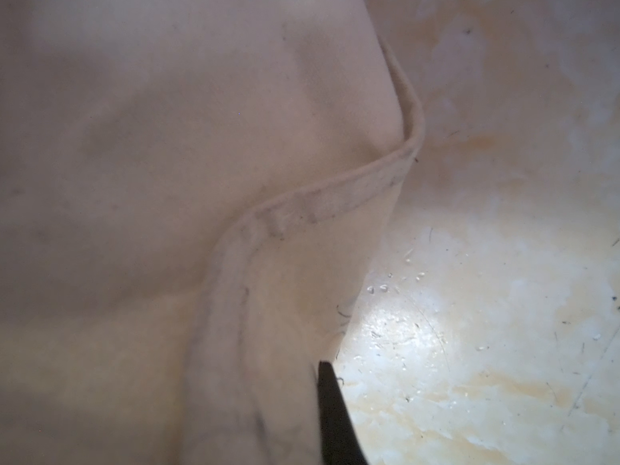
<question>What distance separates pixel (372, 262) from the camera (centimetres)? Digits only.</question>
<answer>16.3</answer>
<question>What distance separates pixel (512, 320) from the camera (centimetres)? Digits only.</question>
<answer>15.1</answer>
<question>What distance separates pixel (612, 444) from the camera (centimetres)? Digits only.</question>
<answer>15.0</answer>
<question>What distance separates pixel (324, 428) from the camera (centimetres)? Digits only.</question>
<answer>7.0</answer>
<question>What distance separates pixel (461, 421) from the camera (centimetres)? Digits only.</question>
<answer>17.0</answer>
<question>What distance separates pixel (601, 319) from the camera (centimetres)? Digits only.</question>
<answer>13.9</answer>
